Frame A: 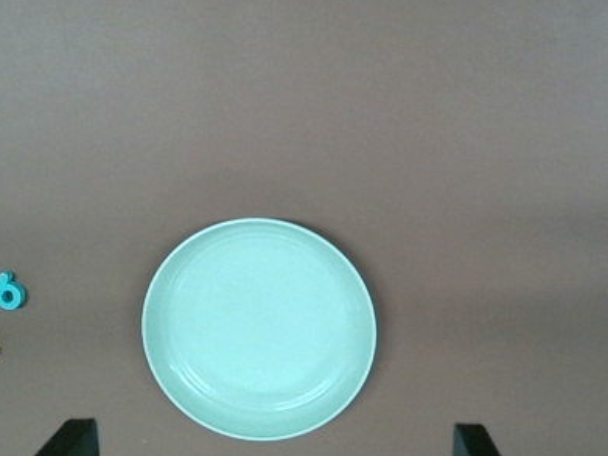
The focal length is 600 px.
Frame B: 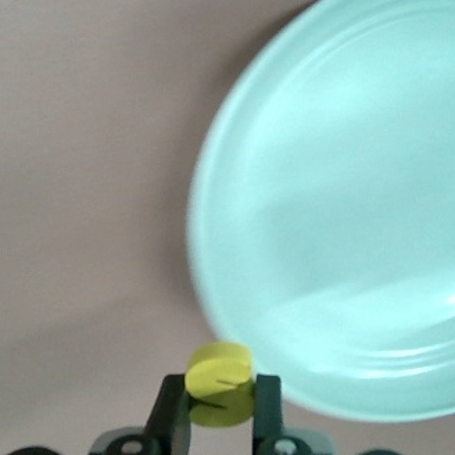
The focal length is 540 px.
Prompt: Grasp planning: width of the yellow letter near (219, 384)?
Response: Around 1.9 centimetres.

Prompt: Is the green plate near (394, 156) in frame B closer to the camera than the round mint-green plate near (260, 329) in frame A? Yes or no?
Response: Yes.

